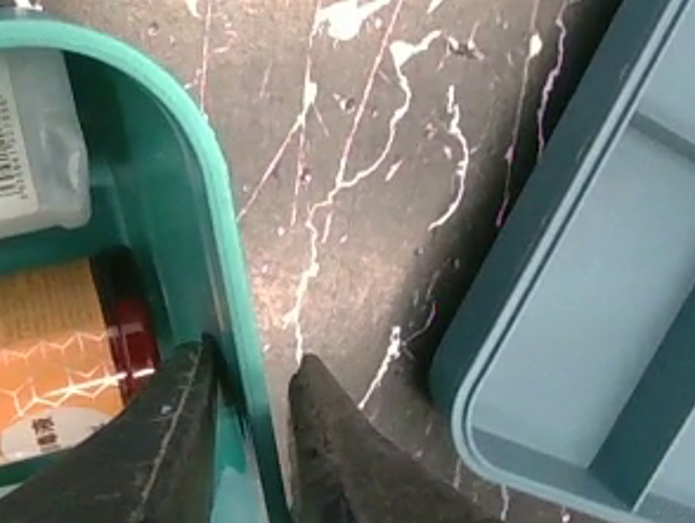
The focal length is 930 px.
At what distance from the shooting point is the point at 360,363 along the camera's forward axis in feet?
0.895

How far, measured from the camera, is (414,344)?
0.277 metres

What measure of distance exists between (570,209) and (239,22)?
0.098 meters

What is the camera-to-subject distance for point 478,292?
266 mm

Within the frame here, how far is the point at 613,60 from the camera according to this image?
0.826 feet

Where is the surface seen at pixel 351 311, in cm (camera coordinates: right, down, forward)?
(0.1, 1.4, 26.6)

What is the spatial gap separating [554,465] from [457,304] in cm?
6.2

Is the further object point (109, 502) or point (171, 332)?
point (171, 332)

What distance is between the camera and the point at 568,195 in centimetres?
24.5

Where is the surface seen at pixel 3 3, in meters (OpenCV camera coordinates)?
(-0.081, -0.061, 0.211)

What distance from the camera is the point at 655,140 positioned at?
27.6cm

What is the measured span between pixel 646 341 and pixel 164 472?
0.782 ft

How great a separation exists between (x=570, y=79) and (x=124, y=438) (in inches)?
7.89

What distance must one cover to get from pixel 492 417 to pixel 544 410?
1.8 centimetres

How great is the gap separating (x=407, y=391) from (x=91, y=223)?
0.113m

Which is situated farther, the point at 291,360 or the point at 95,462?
the point at 291,360

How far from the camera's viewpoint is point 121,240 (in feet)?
0.717

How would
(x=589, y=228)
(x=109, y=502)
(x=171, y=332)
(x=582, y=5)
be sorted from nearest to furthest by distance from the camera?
(x=109, y=502) < (x=171, y=332) < (x=582, y=5) < (x=589, y=228)

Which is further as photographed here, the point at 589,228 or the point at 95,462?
the point at 589,228

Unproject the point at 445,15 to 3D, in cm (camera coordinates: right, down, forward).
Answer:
(2.6, -6.5, 24.9)

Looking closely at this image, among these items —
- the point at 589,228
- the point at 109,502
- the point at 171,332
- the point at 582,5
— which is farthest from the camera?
the point at 589,228

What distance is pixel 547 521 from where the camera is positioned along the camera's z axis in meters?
0.315

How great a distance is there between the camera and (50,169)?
18.1cm
